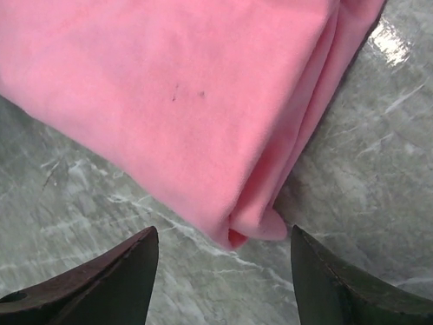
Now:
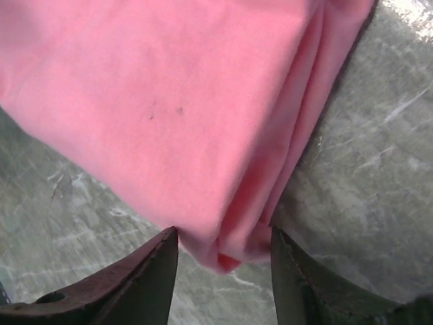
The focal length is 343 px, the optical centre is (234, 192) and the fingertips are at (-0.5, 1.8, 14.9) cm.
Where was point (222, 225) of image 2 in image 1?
[239, 198]
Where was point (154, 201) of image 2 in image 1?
[172, 176]
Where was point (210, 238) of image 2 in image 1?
[226, 211]
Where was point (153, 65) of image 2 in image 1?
[177, 51]
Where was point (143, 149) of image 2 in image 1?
[164, 128]
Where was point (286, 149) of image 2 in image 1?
[296, 135]
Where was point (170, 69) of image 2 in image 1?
[194, 56]
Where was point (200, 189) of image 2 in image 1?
[219, 165]
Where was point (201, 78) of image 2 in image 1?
[224, 65]
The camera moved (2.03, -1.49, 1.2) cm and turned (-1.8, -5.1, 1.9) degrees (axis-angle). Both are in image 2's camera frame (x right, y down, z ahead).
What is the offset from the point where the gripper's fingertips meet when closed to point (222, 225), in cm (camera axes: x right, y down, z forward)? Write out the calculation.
Same point in image 1: (239, 198)
Lens distortion: small
Without the rotation = (239, 198) rotated by (1.8, 5.1, -1.9) degrees = (270, 187)
Disparity in x = 270 − 222 = 48 px
Pixels from centre = 270 − 234 = 36 px
Depth = (focal length × move right − pixels from centre × move ahead) / disparity = (343 × 2.03 − 36 × 1.2) / 48 = (696.29 − 43.2) / 48 = 653.09 / 48 = 13.6 cm
Right of the camera = (x − centre x) × depth / focal length = (222 − 234) × 13.6 / 343 = -0.5 cm
Down from the camera = (y − centre y) × depth / focal length = (225 − 192) × 13.6 / 343 = 1.3 cm
Offset = (right, down, depth) − fingertips = (-0.5, 1.3, 13.6) − (-0.5, 1.8, 14.9) = (0.0, -0.5, -1.3) cm
If I closed now, would that point be between the fingertips? maybe
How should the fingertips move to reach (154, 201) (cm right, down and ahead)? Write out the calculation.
Same point in image 1: (172, 176)
Lens distortion: small
Without the rotation = (172, 176) rotated by (1.8, 5.1, -1.9) degrees = (202, 167)
Disparity in x = 202 − 154 = 48 px
Pixels from centre = 202 − 234 = -32 px
Depth = (focal length × move right − pixels from centre × move ahead) / disparity = (343 × 2.03 − (-32) × 1.2) / 48 = (696.29 − (-38.4)) / 48 = 734.69 / 48 = 15.3 cm
Right of the camera = (x − centre x) × depth / focal length = (154 − 234) × 15.3 / 343 = -3.6 cm
Down from the camera = (y − centre y) × depth / focal length = (201 − 192) × 15.3 / 343 = 0.4 cm
Offset = (right, down, depth) − fingertips = (-3.6, 0.4, 15.3) − (-0.5, 1.8, 14.9) = (-3.1, -1.4, 0.4) cm
If I closed now, would that point be between the fingertips? maybe
